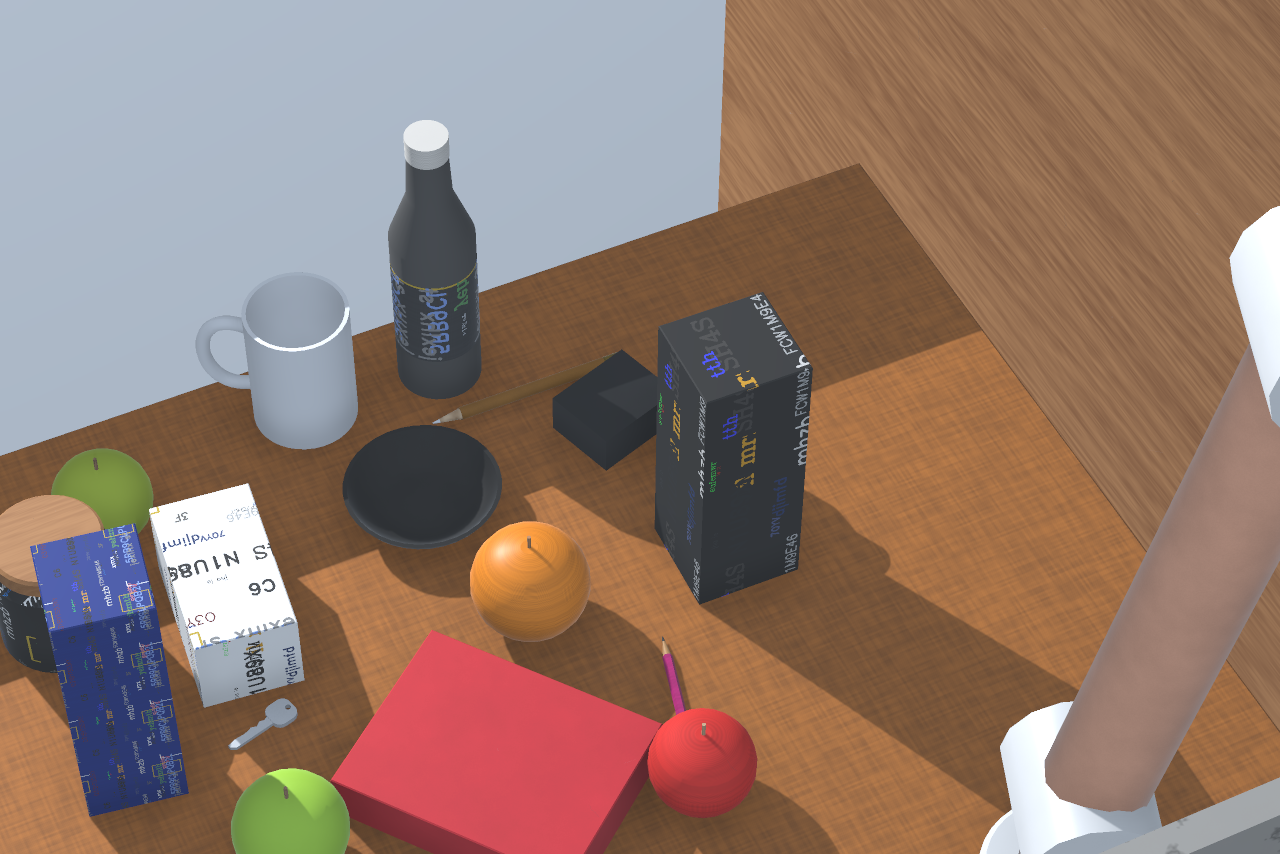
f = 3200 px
Query: Length of the straight line joining the bowl at (422, 486) and the box at (227, 595) in m? Use a full sentence.
Result: The direct distance between the bowl at (422, 486) and the box at (227, 595) works out to 0.19m.
Query: Length of the straight line joining the spot at (137, 21) and the pencil at (672, 679) in m? Use a full sentence.
Result: The direct distance between the spot at (137, 21) and the pencil at (672, 679) works out to 0.65m.
Query: Length of the straight line joining the spot at (527, 677) and the spot at (695, 805) in m? Use a full sentence.
Result: The direct distance between the spot at (527, 677) and the spot at (695, 805) works out to 0.15m.
Query: Length of the straight line joining the spot at (353, 511) and the spot at (114, 804) in m? Use a full sentence.
Result: The direct distance between the spot at (353, 511) and the spot at (114, 804) works out to 0.27m.
Query: Length of the straight line joining the spot at (55, 646) and the spot at (1269, 225) in m? Use a full sentence.
Result: The direct distance between the spot at (55, 646) and the spot at (1269, 225) works out to 0.76m.
Query: Give the depth of the spot at (114, 804) relative to the camera. In m, please. Use a full sentence.
Result: The distance from the camera to the spot at (114, 804) is 2.04m.
Query: Work out whether the spot at (1269, 225) or the spot at (353, 511) is the more distant one. Use a full sentence.
Result: Between the spot at (1269, 225) and the spot at (353, 511), the one lying at greater depth is the spot at (353, 511).
Query: Give the depth of the pencil at (672, 679) relative to the camera. In m, please. Use a full sentence.
Result: The pencil at (672, 679) has a depth from the camera of 2.11m.
